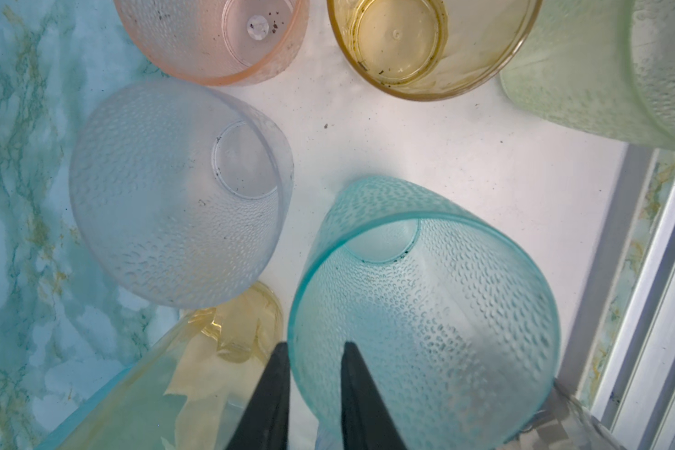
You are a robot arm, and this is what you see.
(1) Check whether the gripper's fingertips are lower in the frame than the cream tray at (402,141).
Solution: Yes.
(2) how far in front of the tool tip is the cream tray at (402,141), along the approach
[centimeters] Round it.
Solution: Something like 12 centimeters.
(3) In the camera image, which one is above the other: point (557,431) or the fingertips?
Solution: In the camera image, the fingertips are above point (557,431).
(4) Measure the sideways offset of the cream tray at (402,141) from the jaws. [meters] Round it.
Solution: Probably 0.06 meters right.
